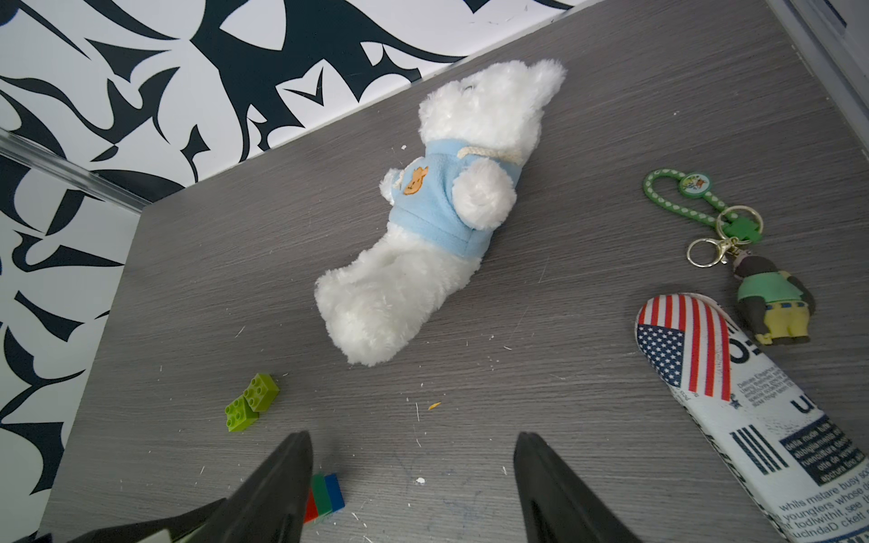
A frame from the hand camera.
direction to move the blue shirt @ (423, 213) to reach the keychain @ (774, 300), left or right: right
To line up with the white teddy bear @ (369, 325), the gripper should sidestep left.
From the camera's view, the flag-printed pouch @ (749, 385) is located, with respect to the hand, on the right.
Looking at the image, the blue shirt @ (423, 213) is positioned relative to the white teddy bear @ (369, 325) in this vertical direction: up.
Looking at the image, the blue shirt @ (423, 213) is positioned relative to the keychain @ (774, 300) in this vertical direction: up.
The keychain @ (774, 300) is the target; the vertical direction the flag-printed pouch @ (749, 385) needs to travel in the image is up.
